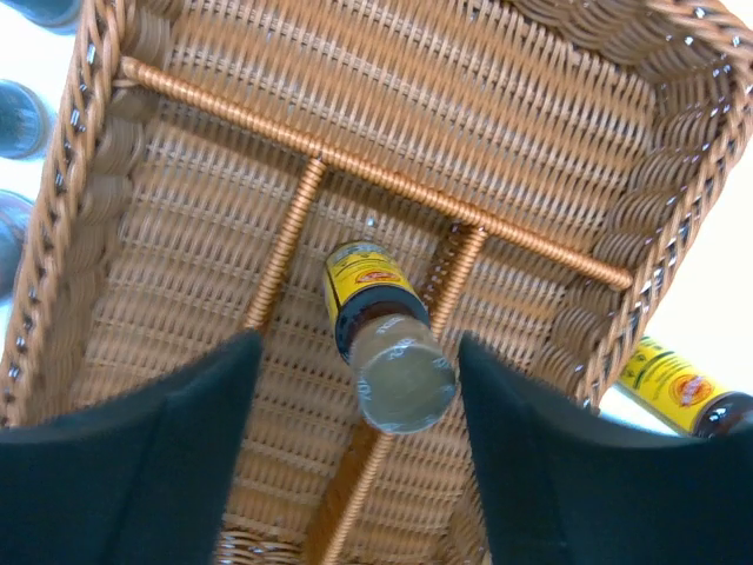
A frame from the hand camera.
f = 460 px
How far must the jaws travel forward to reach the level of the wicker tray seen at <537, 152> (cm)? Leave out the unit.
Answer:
15
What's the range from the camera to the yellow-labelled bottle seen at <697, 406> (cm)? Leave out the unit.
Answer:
22
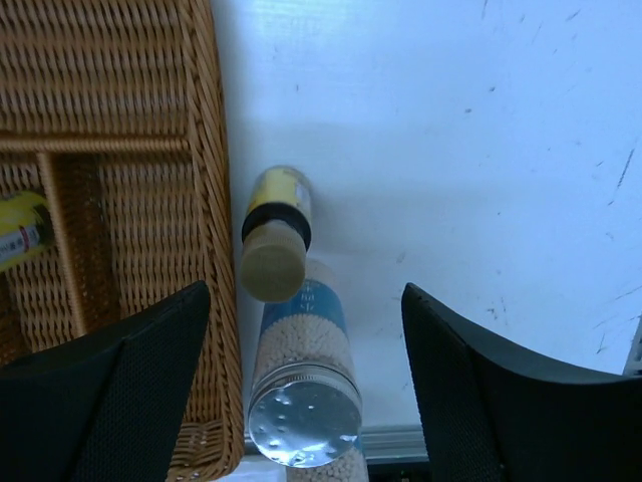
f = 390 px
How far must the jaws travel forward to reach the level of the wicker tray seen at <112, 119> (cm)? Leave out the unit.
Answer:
16
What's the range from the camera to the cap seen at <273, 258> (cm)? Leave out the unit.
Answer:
16
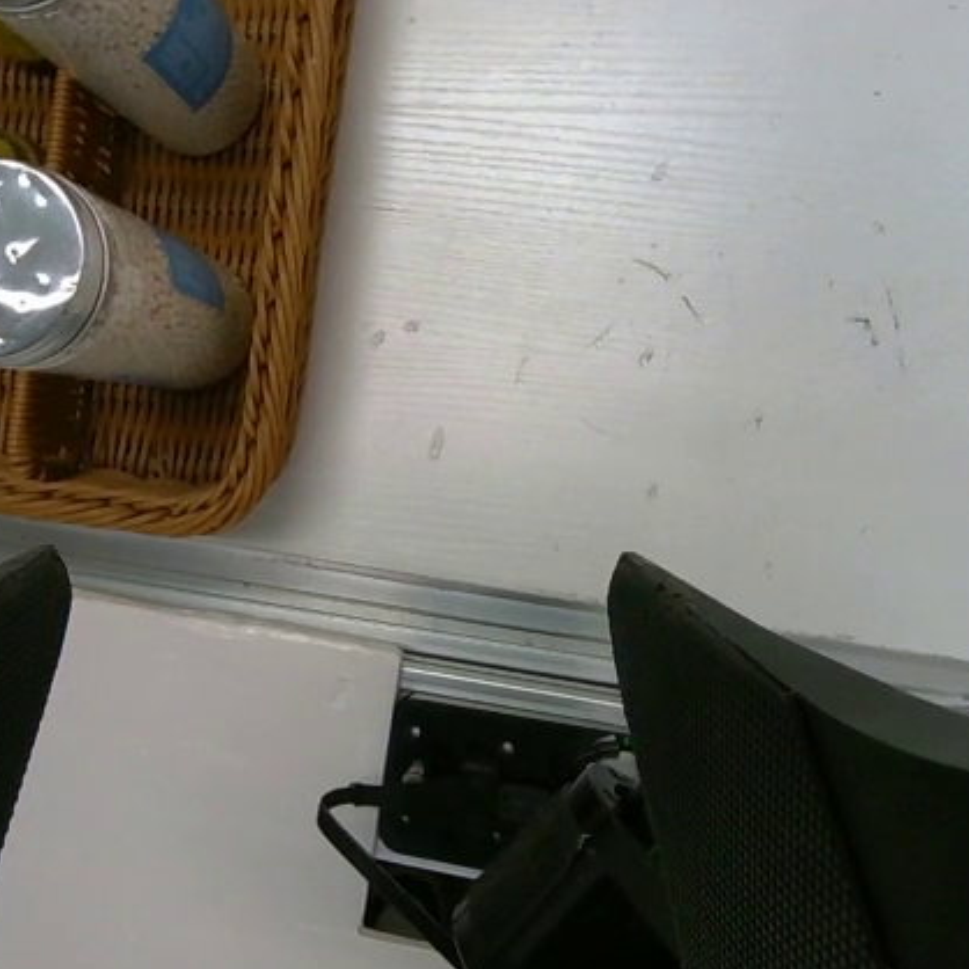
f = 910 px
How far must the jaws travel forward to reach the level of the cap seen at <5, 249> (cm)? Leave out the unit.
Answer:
12
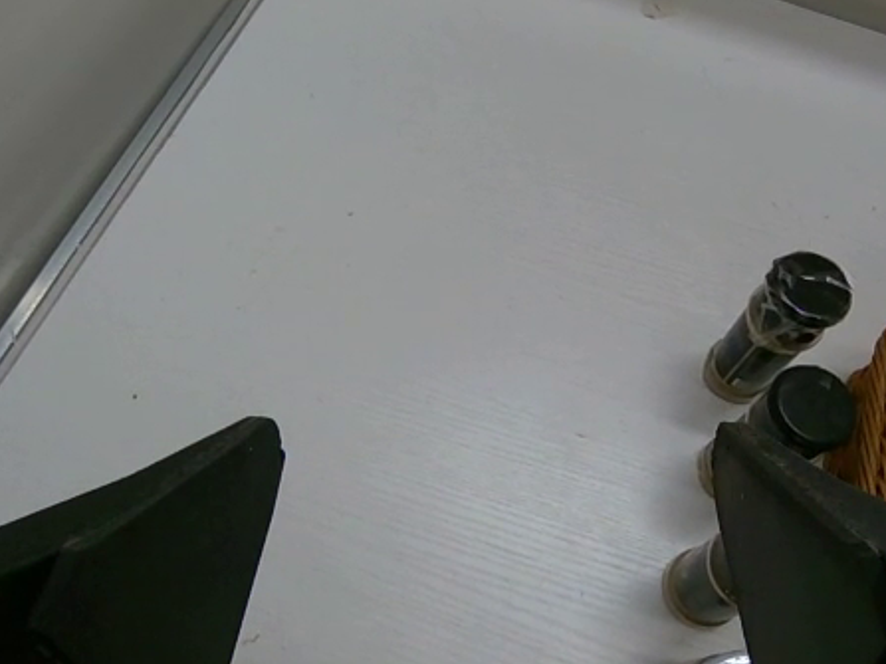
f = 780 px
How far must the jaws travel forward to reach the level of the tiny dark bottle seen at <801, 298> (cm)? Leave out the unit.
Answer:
17
